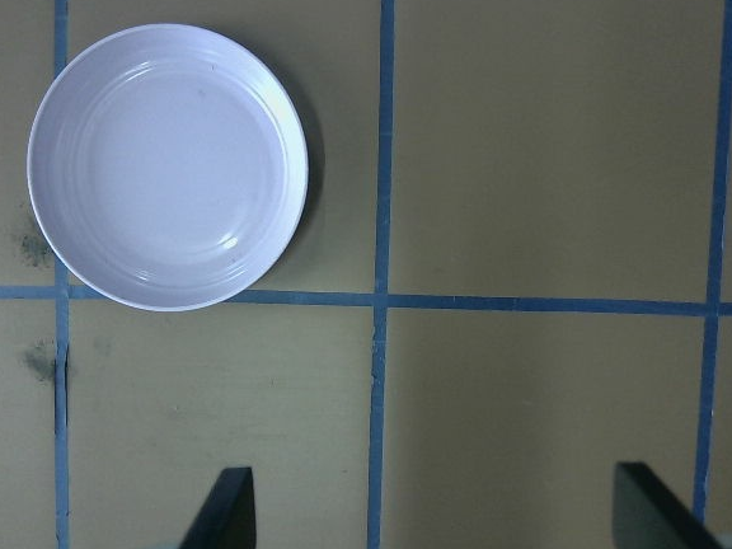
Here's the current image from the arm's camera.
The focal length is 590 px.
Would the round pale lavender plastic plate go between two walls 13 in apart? yes
